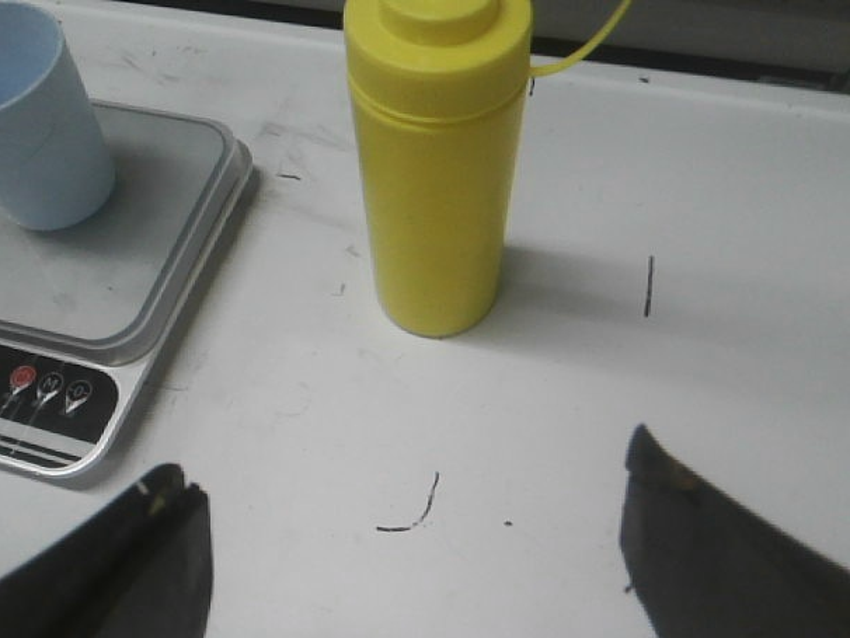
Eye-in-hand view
Where is the bottle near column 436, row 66 vertically relative to where my hand is pointing, in the wrist camera image in inches?
up 2.7
Give the along-axis distance from the fingertip plane to the cup near column 28, row 143. In inches, please. Number only.
7.6
How far does the arm still need to advance before the fingertips are even with the bottle in inches? Number only.
4.8
right shift needed to reach the scale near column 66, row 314? Reply YES or NO.
NO
How far does the arm still need to advance before the fingertips are even with the scale in inches? Number only.
7.9
In the hand cam, gripper up or down to aim squarely at the cup near column 28, row 143?
up
Left/right offset of the cup near column 28, row 143 with respect to the end effector in inches?
left 6.1
